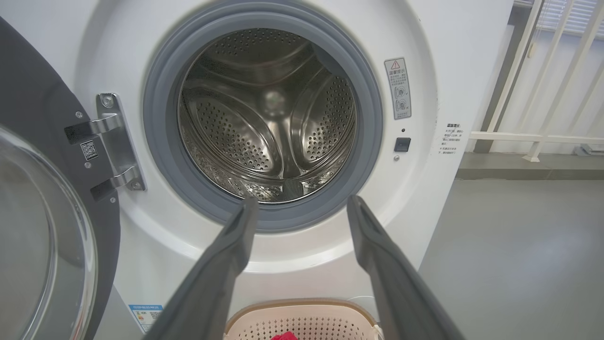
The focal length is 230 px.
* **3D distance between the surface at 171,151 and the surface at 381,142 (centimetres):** 31
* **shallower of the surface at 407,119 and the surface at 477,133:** surface at 407,119
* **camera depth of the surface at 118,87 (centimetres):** 28
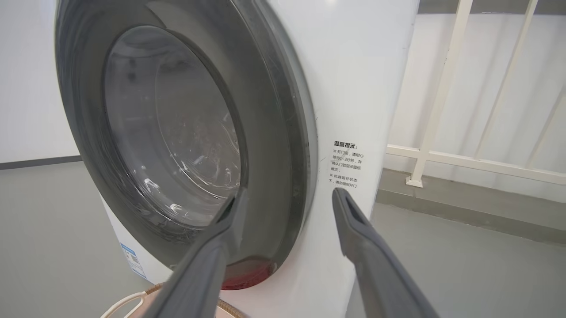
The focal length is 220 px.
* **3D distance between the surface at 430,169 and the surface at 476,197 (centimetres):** 24
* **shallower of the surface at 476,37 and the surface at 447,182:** surface at 476,37
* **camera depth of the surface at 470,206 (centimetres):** 83
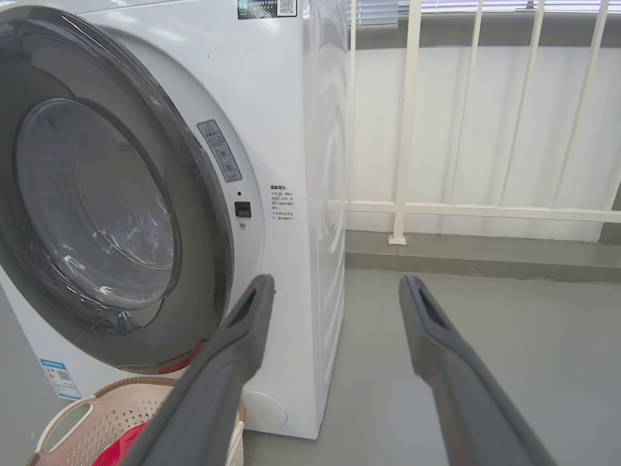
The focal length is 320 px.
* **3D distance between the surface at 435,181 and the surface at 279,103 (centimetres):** 110
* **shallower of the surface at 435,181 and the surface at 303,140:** surface at 303,140
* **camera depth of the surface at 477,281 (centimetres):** 117
